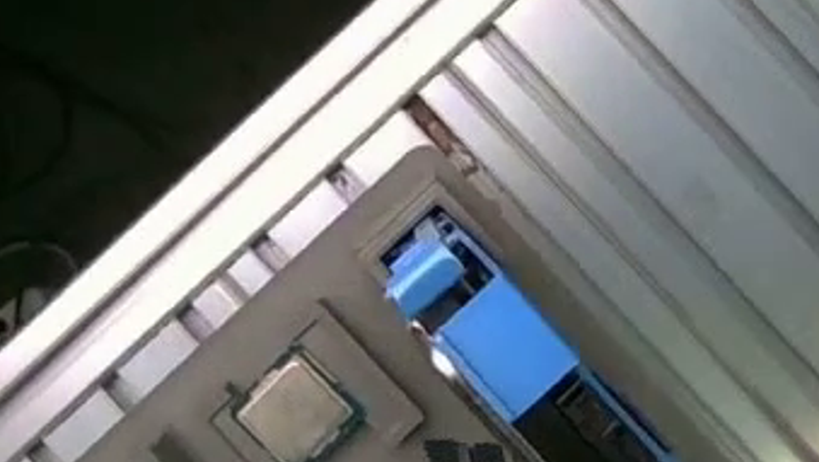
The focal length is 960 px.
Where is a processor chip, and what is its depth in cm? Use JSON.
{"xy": [293, 414], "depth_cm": 34.8}
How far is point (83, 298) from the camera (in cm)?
36.9
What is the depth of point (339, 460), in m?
0.357
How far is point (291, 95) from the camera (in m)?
0.372
